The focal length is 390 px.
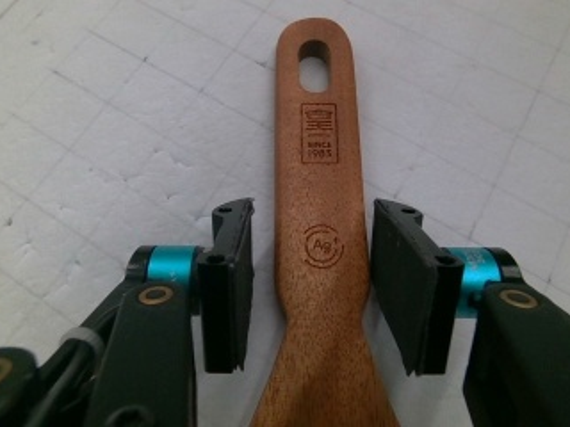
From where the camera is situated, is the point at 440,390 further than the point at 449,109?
No

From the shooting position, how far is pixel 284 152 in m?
0.113

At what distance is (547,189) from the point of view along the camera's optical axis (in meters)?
0.120

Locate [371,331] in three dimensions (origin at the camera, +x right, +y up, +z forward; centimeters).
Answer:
(2.4, -3.2, 10.6)

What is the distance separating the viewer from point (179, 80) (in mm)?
129

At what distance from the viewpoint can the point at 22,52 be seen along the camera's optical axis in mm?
131

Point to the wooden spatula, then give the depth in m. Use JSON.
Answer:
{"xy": [317, 232], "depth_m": 0.106}

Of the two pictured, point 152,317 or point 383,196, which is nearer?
point 152,317

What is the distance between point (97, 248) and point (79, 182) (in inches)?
0.88

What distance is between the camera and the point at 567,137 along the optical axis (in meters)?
0.125

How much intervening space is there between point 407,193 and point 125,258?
0.282 feet

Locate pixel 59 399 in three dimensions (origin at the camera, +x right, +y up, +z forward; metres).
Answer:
(-0.032, -0.026, 0.053)

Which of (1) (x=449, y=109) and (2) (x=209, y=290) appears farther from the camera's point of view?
(1) (x=449, y=109)

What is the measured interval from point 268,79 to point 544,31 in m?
0.099

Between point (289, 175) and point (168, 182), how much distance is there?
0.038 meters

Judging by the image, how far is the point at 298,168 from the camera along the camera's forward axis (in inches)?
4.37

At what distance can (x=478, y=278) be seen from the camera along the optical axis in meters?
0.076

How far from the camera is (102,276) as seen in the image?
0.109 m
